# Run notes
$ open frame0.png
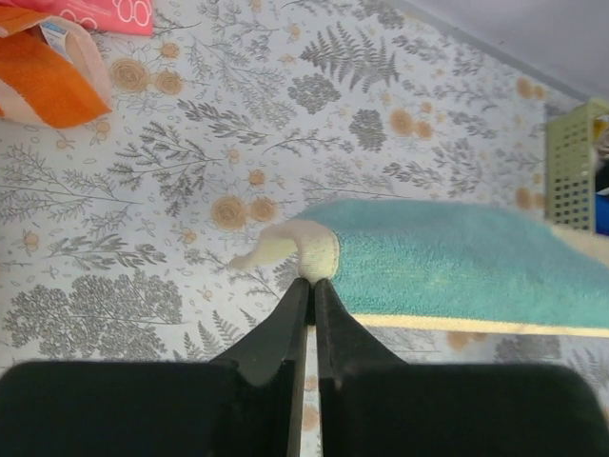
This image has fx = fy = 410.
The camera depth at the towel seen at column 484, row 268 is 179 millimetres.
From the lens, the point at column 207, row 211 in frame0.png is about 463 millimetres away.
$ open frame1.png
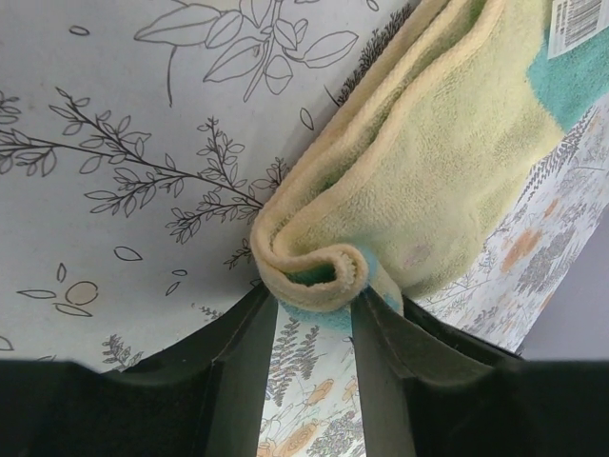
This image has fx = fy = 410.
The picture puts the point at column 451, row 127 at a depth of 150 millimetres.
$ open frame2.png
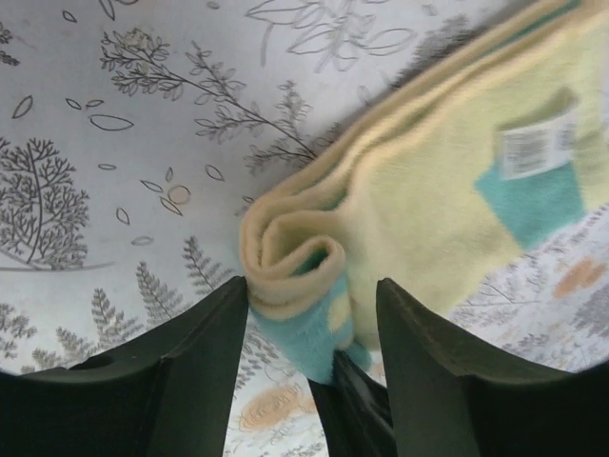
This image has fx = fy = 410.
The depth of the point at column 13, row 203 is 121 millimetres.
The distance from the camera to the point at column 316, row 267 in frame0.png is 147 millimetres.
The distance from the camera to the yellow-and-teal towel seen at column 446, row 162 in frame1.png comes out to 159 millimetres.
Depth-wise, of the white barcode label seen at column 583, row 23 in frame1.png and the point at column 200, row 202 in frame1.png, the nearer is the point at column 200, row 202 in frame1.png.
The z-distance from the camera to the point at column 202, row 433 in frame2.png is 94 millimetres.
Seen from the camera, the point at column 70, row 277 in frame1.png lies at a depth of 99 millimetres.
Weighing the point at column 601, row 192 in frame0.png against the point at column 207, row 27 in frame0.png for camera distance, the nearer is the point at column 207, row 27 in frame0.png.
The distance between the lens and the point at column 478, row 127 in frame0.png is 653 millimetres.
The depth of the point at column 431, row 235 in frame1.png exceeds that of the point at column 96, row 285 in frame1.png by 71 millimetres.
